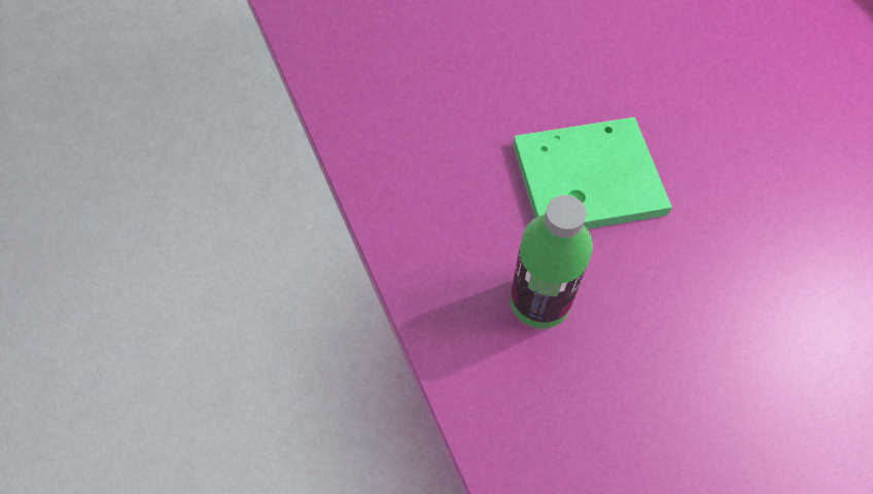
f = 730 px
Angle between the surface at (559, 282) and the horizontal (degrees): 90°
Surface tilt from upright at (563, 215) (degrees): 90°
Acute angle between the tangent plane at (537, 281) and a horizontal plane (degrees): 90°
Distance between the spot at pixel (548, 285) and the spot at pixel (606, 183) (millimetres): 184 mm
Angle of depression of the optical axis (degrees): 61°
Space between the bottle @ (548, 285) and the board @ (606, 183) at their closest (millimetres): 40 mm
